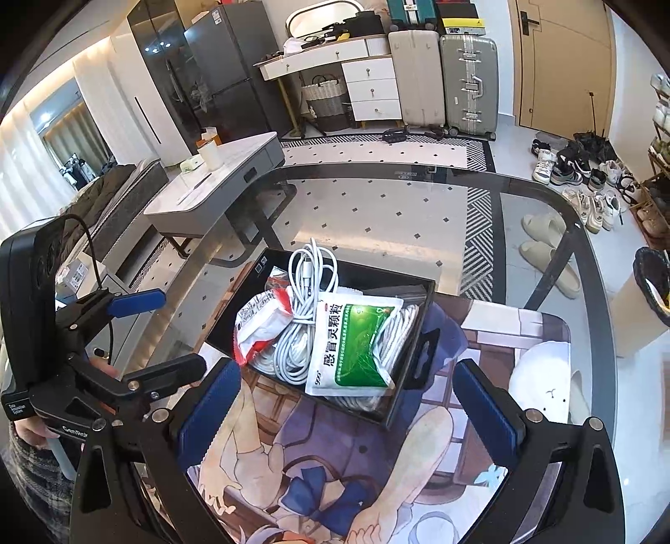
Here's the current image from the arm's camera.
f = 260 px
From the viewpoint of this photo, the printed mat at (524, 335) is 222 mm away.
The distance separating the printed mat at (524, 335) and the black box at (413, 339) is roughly 148 mm.
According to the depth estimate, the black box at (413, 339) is 174 mm from the camera.
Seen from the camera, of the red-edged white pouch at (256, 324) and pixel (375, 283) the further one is pixel (375, 283).
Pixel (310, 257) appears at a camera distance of 221 mm.
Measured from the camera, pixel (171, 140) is 2122 mm away.
